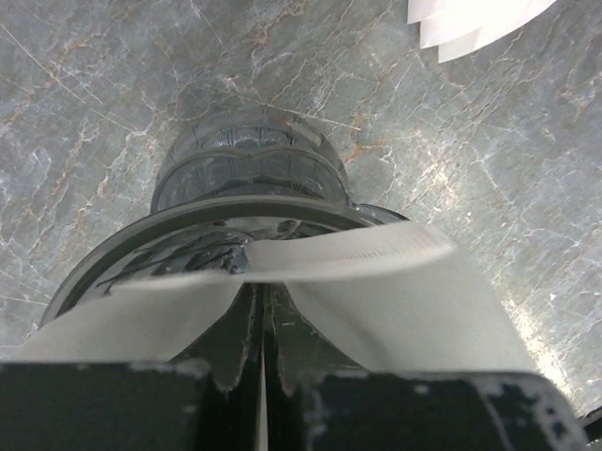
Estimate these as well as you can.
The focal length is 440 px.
Camera-to-surface at 141,102 range (mm)?
Roughly 235 millimetres
Range to the surface at 187,447 (mm)?
Roughly 30 millimetres
Compute the depth of the surface at 570,121 in camera coordinates. Answer in mm.
Roughly 275 millimetres
Work out how far the surface at 137,51 is from the camera's viewpoint. Answer in mm.
Roughly 226 millimetres
How far away does the surface at 392,144 sit from the point where this was shot (mm)?
Roughly 264 millimetres
please estimate depth for the surface at 538,305
Answer in mm.
Roughly 322 millimetres
